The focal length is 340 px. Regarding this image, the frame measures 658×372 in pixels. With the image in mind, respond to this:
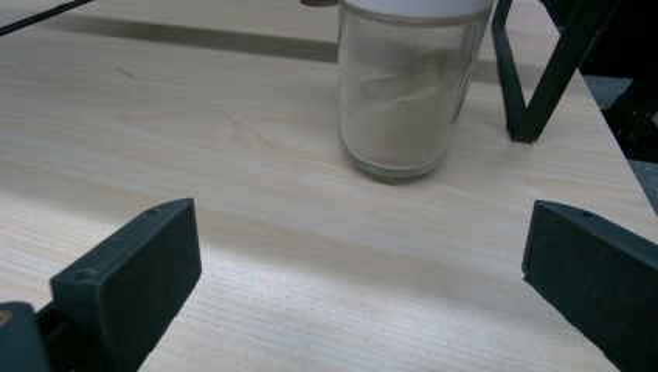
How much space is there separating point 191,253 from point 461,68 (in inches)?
7.31

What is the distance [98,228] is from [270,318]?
130mm

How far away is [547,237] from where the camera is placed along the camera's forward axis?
0.085 metres

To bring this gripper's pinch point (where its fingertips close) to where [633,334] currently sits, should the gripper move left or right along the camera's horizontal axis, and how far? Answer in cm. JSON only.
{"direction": "right", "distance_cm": 5.1}

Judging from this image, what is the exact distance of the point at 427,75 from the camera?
0.641 feet

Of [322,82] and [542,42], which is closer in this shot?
[322,82]

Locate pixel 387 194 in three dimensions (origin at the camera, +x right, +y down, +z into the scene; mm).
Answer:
(41, 6, 238)

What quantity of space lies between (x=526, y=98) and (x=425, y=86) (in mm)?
188

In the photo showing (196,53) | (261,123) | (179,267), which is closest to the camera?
(179,267)

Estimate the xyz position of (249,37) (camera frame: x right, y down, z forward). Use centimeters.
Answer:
(-10.1, -18.7, 42.6)

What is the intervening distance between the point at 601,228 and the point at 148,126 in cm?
31.4

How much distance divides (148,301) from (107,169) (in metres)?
0.229

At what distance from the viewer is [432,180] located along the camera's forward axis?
0.249 meters

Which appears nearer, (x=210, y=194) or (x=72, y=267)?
(x=72, y=267)

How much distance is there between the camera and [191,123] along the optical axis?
11.68 inches

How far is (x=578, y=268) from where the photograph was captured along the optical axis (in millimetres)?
76

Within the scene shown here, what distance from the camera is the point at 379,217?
8.78 inches

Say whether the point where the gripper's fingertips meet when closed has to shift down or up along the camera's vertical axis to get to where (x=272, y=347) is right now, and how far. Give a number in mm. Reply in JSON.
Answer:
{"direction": "down", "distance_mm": 73}

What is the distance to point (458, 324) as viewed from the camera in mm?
173

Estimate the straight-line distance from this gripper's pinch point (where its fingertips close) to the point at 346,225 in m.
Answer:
0.108

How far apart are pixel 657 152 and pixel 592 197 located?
1.346 m

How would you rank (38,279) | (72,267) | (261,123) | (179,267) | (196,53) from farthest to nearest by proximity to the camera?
(196,53), (261,123), (38,279), (179,267), (72,267)

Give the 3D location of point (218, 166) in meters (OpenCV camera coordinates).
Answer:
(-0.084, -0.015, 0.257)

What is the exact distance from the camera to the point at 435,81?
0.199 metres

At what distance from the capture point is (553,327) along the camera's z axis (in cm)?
17.2

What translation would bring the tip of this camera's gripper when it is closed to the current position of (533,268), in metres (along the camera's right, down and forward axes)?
(0.046, 0.016, -0.022)
